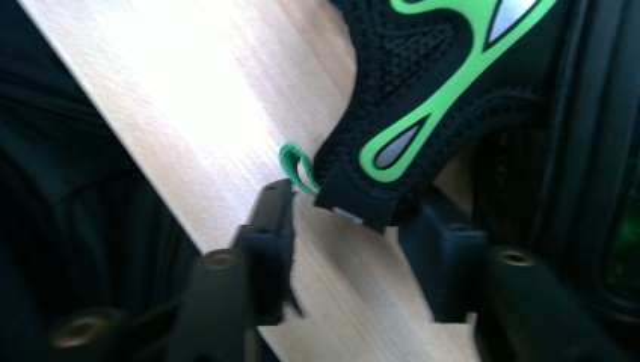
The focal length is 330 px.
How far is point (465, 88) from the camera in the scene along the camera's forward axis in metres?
0.072

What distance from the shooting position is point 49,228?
0.609ft

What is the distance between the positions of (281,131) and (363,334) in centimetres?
8.6

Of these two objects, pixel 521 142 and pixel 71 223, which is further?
pixel 71 223

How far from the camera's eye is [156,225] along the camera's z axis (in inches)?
8.28

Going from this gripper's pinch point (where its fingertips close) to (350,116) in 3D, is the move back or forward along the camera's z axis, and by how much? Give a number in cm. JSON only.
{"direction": "back", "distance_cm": 3.6}

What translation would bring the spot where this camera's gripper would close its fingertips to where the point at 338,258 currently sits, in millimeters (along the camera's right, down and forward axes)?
(-1, 24, 16)

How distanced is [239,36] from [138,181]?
133mm

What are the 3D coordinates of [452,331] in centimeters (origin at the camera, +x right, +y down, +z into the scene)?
(5.2, 5.9, 12.7)

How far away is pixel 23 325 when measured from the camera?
0.570 feet

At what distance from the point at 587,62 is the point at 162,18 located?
13.8 cm

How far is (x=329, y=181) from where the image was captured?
8.0 centimetres

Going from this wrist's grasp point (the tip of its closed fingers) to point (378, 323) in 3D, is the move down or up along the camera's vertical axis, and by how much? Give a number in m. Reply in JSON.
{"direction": "down", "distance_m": 0.050}

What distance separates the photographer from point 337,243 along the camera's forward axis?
0.420ft

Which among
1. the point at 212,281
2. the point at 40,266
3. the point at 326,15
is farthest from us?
the point at 40,266

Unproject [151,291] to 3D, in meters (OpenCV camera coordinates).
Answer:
(-0.106, 0.071, 0.207)

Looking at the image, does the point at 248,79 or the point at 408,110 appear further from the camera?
the point at 248,79

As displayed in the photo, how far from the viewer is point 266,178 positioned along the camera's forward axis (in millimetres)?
129

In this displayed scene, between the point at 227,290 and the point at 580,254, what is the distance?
7.4 cm

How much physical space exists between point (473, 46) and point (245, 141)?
0.285 ft

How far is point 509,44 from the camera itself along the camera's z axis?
0.225 feet

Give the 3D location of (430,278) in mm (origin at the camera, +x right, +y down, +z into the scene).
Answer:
(26, 23, 77)

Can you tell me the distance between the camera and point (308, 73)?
126mm

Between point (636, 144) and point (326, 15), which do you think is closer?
point (636, 144)

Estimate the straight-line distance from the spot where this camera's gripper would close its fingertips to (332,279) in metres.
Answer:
0.037

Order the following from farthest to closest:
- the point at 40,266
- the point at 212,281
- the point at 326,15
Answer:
the point at 40,266, the point at 326,15, the point at 212,281

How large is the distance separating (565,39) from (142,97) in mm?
137
